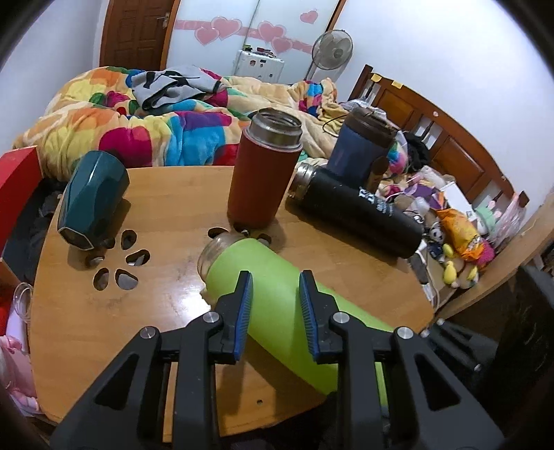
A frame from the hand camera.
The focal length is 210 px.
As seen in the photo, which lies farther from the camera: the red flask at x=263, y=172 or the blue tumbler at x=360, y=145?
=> blue tumbler
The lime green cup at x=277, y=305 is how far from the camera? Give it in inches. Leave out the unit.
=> 4.8
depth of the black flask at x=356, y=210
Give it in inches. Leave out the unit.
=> 10.5
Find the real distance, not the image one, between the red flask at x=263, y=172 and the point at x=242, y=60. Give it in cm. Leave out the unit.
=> 166.7
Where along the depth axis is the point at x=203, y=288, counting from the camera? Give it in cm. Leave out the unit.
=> 18.5
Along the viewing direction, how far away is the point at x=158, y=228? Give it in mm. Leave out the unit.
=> 210
